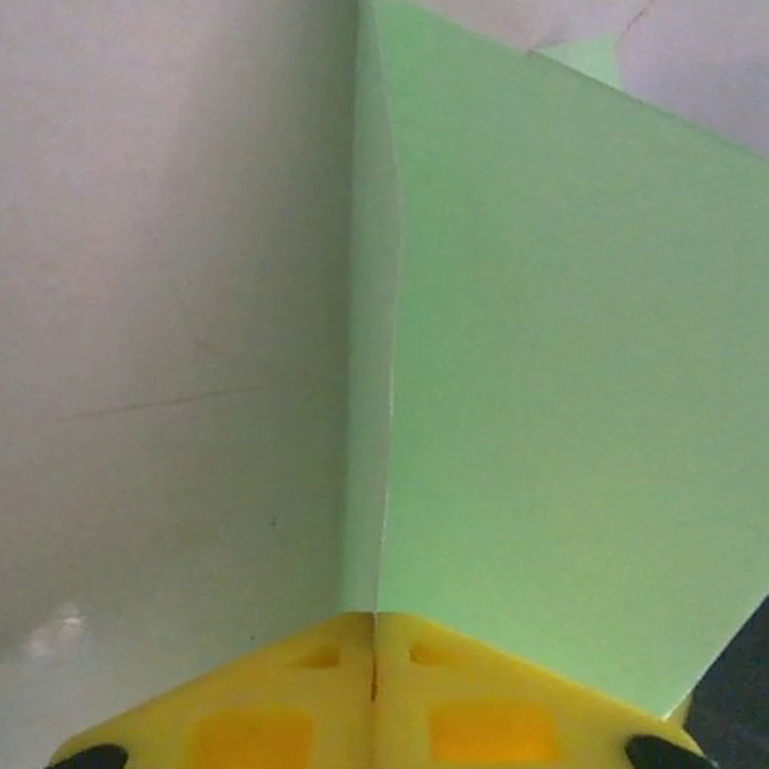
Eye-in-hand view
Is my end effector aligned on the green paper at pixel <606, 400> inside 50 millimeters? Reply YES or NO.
YES
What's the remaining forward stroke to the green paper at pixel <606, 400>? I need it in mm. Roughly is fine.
29 millimeters
